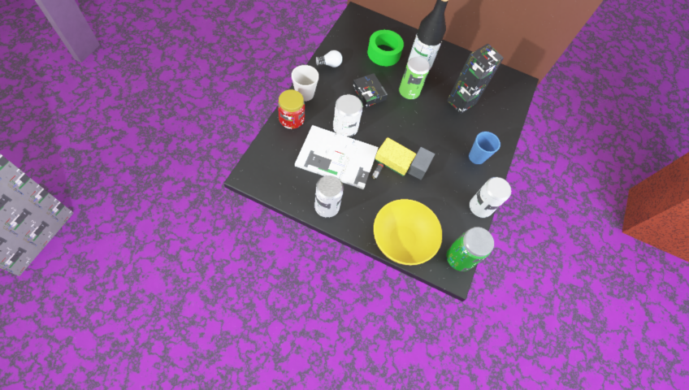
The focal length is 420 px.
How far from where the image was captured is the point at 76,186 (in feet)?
6.651

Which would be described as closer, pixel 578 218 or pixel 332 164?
pixel 332 164

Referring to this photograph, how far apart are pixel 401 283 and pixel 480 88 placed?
1.055m

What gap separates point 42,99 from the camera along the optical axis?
2.218 m

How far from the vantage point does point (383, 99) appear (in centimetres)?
128.8

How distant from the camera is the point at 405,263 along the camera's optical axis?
1.012 meters

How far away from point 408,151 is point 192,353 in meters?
1.277

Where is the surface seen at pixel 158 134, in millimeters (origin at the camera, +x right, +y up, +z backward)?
(-975, 318, -2194)

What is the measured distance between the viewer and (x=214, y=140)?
7.255 feet

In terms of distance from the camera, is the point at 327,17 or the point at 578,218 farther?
the point at 327,17

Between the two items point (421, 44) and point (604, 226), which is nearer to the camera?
point (421, 44)

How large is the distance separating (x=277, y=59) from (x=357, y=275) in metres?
1.371

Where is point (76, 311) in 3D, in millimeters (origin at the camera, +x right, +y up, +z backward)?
(-1144, -498, -1785)

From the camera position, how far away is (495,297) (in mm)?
1987

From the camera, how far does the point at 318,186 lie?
1.009 meters

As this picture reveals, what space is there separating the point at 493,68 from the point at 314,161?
0.561 metres

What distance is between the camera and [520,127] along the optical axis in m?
1.302
